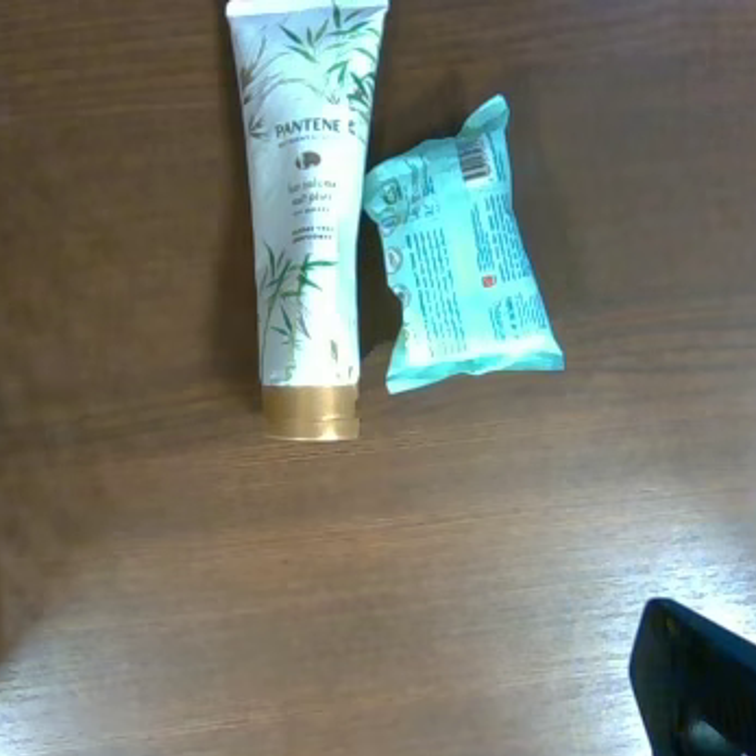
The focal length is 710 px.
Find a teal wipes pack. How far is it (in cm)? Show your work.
Location: (441, 208)
Opposite edges: (442, 139), (475, 372)
Size in pixels = √((475 - 442)² + (372 - 139)²) = 235 px
True size ≈ 11.2 cm
Depth = focal length × true size / size in pixels = 710 × 11.2 / 235 = 33.8 cm
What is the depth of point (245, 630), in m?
0.401
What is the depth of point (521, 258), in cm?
33.0
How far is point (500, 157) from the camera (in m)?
0.328
